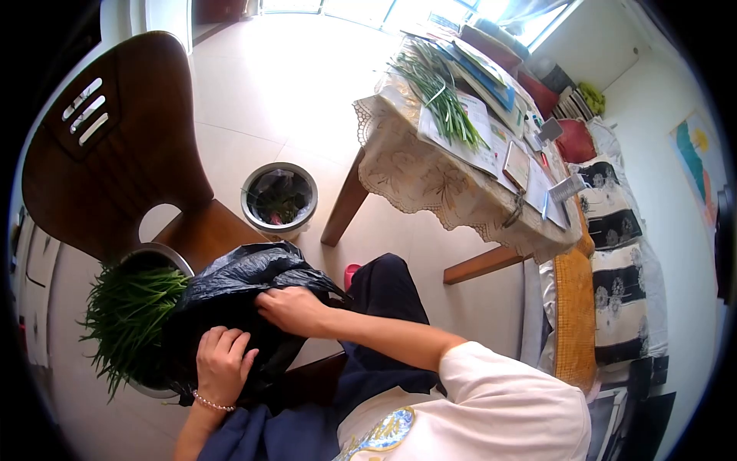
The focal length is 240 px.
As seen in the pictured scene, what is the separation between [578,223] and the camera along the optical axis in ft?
1.828

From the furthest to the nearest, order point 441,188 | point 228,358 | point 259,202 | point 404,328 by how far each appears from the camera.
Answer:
point 259,202
point 441,188
point 404,328
point 228,358

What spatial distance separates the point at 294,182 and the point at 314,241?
0.295m

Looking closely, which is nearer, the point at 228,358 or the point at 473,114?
the point at 228,358

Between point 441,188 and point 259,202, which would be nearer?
point 441,188

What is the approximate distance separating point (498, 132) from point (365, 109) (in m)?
0.347

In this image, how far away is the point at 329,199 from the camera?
3.756ft

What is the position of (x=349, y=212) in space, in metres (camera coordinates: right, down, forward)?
(-0.074, -0.103, 0.746)

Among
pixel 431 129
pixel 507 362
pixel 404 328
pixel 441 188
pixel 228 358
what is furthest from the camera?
pixel 441 188

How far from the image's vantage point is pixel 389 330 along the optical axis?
0.317m

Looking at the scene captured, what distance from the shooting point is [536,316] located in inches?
42.07

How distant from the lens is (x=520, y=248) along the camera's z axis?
494 millimetres

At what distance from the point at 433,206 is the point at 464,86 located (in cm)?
38.5

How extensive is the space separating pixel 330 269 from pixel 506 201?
78.1 centimetres

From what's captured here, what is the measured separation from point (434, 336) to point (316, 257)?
2.588 feet

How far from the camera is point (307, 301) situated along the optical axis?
0.324 m

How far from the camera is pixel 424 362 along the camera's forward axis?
311mm

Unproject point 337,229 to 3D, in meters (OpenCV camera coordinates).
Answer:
(-0.130, -0.056, 0.862)

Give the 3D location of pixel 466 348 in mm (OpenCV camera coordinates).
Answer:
(125, 138, 278)

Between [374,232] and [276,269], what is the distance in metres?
0.797

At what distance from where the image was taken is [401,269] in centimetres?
58.0

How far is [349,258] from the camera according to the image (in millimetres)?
1035

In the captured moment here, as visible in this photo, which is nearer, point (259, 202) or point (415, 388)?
point (415, 388)
